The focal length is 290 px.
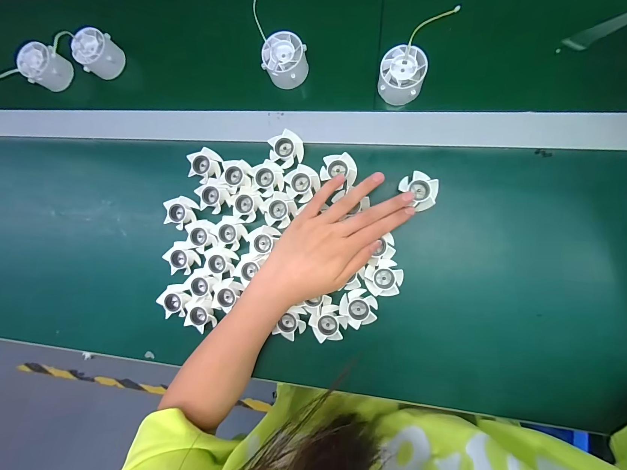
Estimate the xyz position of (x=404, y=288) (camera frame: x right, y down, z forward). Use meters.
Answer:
(0.115, 0.068, 0.365)

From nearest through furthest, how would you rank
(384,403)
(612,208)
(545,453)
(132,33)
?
(545,453)
(612,208)
(384,403)
(132,33)

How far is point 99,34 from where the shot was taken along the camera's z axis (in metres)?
0.381

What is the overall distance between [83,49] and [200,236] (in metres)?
0.296

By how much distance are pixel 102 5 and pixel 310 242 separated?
57.60 inches

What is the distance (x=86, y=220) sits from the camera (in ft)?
1.303

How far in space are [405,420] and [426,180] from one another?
27.9 centimetres

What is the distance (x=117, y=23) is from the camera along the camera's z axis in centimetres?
113.5

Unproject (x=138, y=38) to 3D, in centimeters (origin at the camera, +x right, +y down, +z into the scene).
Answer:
(-71.4, -80.5, 117.8)

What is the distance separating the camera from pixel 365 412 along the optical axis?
383 mm

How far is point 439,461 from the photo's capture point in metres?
0.281

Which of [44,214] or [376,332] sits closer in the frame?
[376,332]

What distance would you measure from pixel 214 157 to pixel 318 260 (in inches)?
7.45

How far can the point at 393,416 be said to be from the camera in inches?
13.73

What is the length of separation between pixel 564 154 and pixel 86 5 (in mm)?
1548

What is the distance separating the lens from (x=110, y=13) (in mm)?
1126

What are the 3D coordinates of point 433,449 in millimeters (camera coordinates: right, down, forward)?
(125, 222, 298)

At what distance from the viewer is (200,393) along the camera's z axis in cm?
31.5

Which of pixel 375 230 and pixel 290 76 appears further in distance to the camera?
pixel 290 76

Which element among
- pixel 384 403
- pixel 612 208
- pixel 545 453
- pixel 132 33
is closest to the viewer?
pixel 545 453

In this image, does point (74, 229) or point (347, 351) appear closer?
point (347, 351)

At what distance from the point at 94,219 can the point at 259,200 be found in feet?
0.797

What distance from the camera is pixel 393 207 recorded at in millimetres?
305
